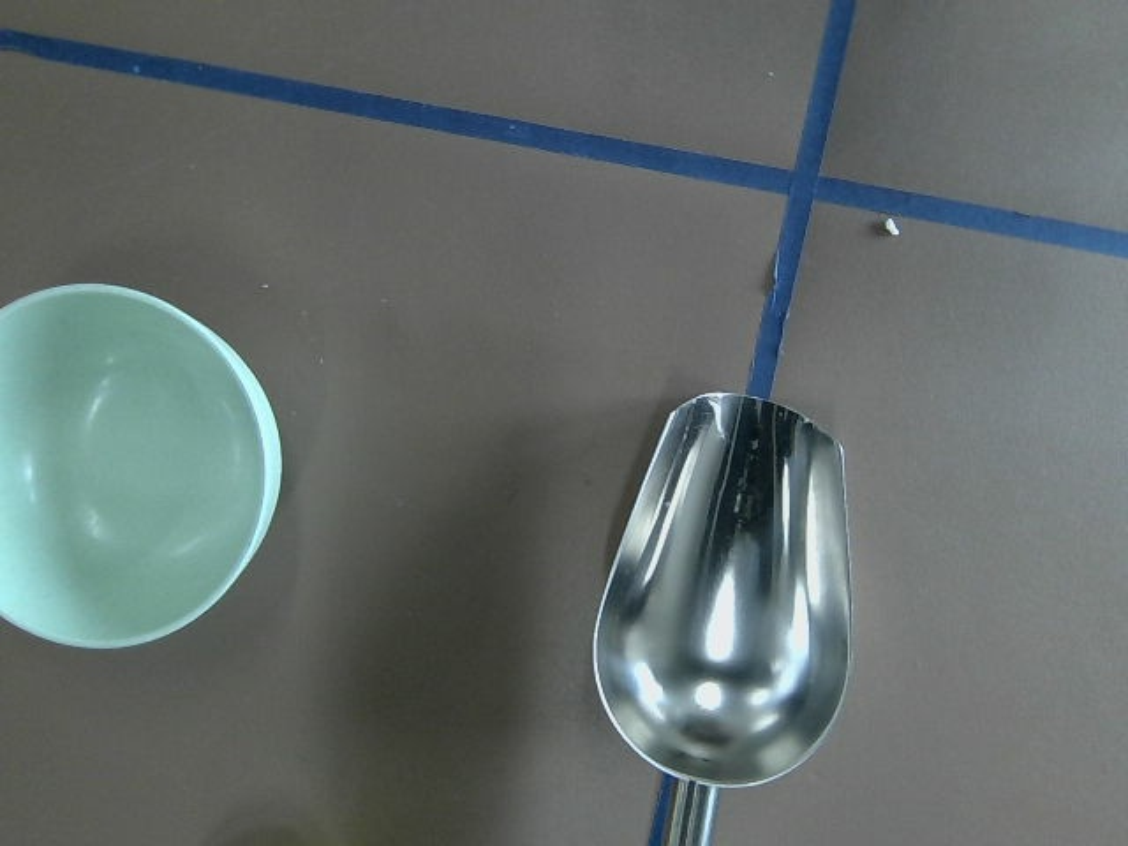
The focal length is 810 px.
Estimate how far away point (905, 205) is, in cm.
33.5
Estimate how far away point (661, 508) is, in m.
0.326
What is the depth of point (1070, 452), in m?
0.336
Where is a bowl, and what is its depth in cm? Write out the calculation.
Location: (143, 457)
Opposite edges: (141, 293), (141, 642)
Span in pixels = 642 − 293 = 349 px
Real span ≈ 13.7 cm
Depth = focal length × real span ÷ span in pixels = 810 × 13.7 ÷ 349 = 31.8 cm
